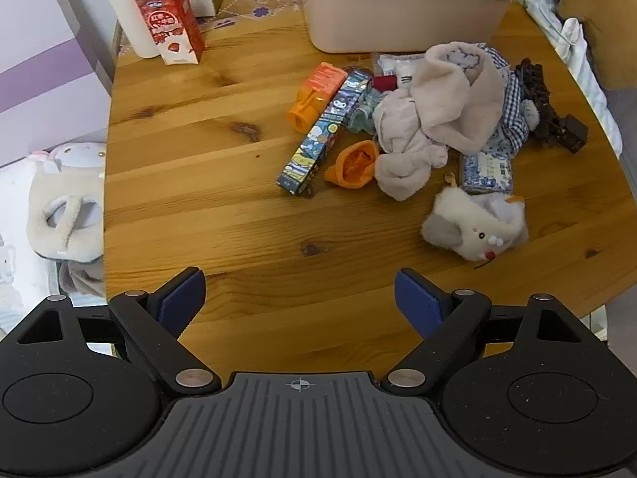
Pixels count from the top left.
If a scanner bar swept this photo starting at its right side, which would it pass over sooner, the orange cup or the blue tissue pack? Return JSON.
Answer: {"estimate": "the blue tissue pack"}
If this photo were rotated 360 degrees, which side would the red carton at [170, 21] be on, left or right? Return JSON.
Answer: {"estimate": "left"}
